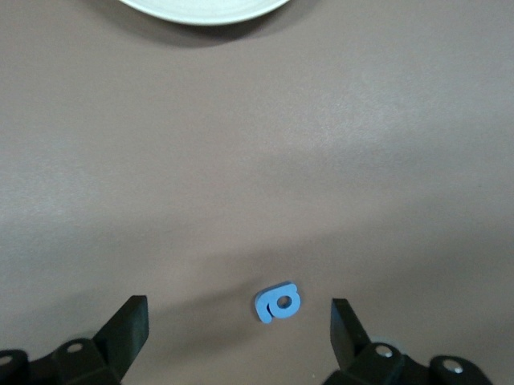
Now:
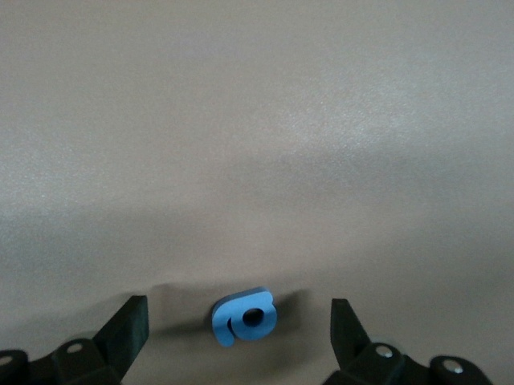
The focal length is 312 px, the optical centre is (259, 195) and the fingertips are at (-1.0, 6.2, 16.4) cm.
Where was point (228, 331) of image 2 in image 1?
[267, 313]
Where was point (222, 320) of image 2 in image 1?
[263, 305]
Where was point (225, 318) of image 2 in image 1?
[264, 304]
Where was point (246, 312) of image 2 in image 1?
[279, 299]
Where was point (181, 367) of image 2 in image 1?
[236, 339]
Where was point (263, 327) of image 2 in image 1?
[291, 308]
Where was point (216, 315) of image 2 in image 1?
[258, 302]
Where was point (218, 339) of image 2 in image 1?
[261, 318]
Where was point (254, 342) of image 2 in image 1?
[285, 319]
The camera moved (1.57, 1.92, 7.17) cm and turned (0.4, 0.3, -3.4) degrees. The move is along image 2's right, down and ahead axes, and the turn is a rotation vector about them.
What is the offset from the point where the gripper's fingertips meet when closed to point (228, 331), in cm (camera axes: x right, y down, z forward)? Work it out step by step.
Match in image 1: (267, 313)
Lens distortion: small
Corrected for the turn = (267, 313) rotated by (-0.4, -0.3, 3.4) degrees = (258, 316)
Disparity in x = 258 - 228 = 30 px
Pixels from centre = 258 - 259 = -1 px
Depth = (focal length * move right - pixels from centre * move ahead) / disparity = (312 * 1.57 - (-1) * 7.17) / 30 = (489.84 - (-7.17)) / 30 = 497.01 / 30 = 16.6 cm
Right of the camera = (x - centre x) * depth / focal length = (228 - 259) * 16.6 / 312 = -1.6 cm
Down from the camera = (y - centre y) * depth / focal length = (331 - 195) * 16.6 / 312 = 7.2 cm
From the fingertips = (right, down, depth) - fingertips = (-1.6, 7.2, 16.6) - (-1.0, 6.2, 16.4) = (-0.6, 1.0, 0.2) cm
Between the fingers? maybe
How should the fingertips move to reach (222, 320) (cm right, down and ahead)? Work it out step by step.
Match in image 1: (263, 305)
Lens distortion: small
Corrected for the turn = (263, 305) rotated by (-0.4, -0.3, 3.4) degrees = (255, 307)
Disparity in x = 255 - 222 = 33 px
Pixels from centre = 255 - 259 = -4 px
Depth = (focal length * move right - pixels from centre * move ahead) / disparity = (312 * 1.57 - (-4) * 7.17) / 33 = (489.84 - (-28.68)) / 33 = 518.52 / 33 = 15.7 cm
Right of the camera = (x - centre x) * depth / focal length = (222 - 259) * 15.7 / 312 = -1.9 cm
Down from the camera = (y - centre y) * depth / focal length = (320 - 195) * 15.7 / 312 = 6.3 cm
From the fingertips = (right, down, depth) - fingertips = (-1.9, 6.3, 15.7) - (-1.0, 6.2, 16.4) = (-0.9, 0.1, -0.7) cm
Between the fingers? yes
